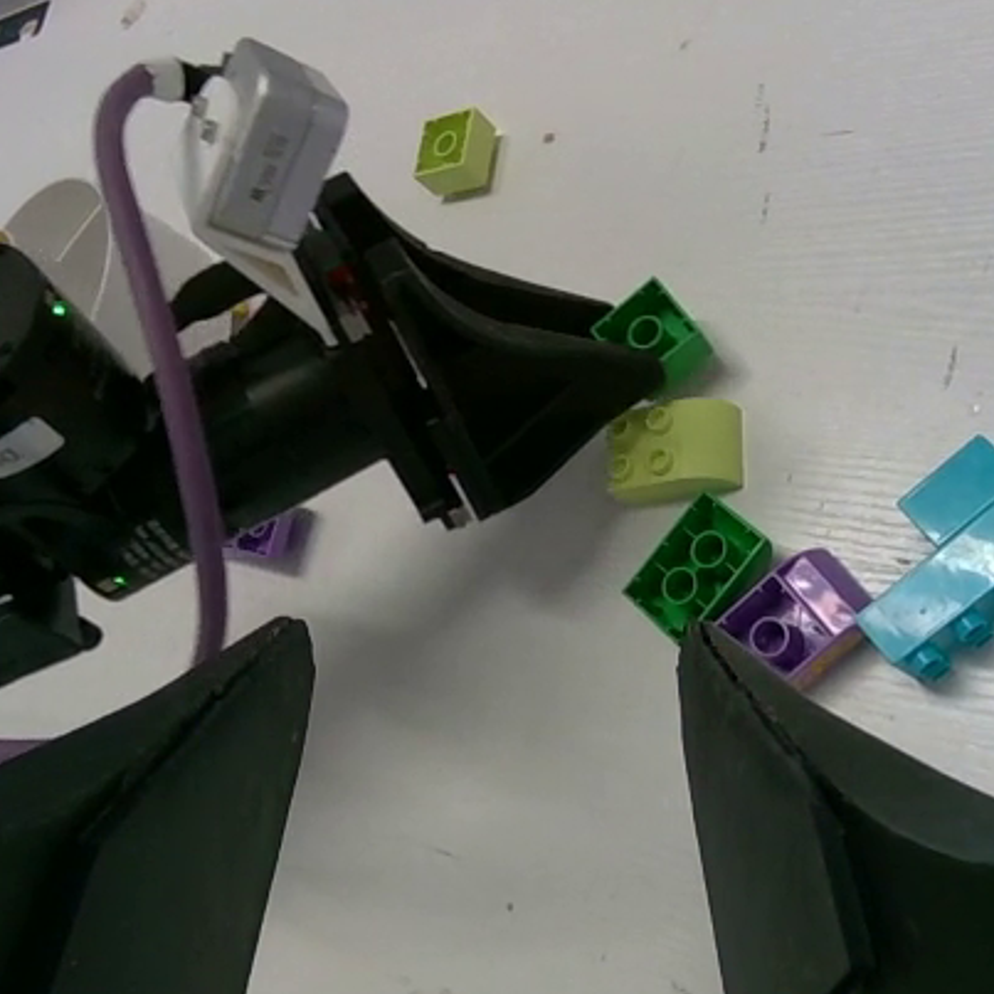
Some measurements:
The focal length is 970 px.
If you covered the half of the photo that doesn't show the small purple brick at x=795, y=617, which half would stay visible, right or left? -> right
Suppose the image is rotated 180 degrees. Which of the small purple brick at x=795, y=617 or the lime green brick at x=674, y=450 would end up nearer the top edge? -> the small purple brick
